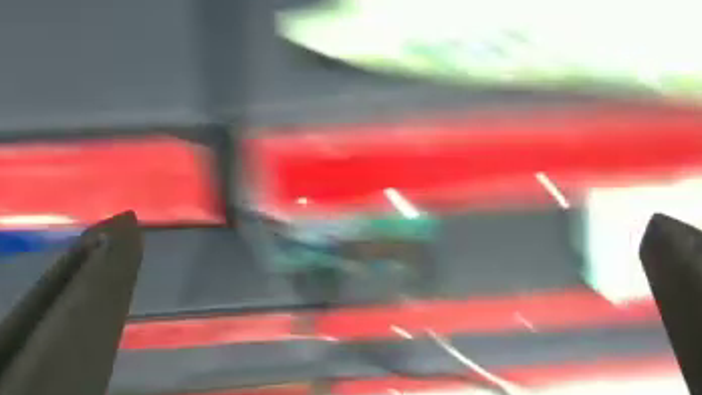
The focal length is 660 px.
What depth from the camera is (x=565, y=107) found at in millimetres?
268

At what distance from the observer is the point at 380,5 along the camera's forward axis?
0.23 m

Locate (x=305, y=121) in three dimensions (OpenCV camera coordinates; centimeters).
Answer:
(-1.8, -3.0, 26.7)

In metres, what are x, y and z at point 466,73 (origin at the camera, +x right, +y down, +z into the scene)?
(0.044, -0.047, 0.259)

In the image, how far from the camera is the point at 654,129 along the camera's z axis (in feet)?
0.89

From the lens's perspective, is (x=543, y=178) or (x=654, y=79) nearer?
(x=654, y=79)

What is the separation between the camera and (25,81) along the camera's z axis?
26.7 cm

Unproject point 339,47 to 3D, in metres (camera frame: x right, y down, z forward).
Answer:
(-0.004, -0.053, 0.243)

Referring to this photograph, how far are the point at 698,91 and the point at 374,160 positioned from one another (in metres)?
0.12

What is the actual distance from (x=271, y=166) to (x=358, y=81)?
0.161ft

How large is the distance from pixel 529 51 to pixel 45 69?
19.0 centimetres

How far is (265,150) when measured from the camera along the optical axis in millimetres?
265

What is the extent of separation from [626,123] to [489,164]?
5.5cm

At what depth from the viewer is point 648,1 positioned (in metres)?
0.23

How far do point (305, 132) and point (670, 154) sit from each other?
0.505ft

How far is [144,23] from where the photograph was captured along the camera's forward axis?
27.8cm

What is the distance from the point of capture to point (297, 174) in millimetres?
273

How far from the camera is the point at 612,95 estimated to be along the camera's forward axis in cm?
26.6

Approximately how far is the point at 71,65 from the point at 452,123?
0.16m
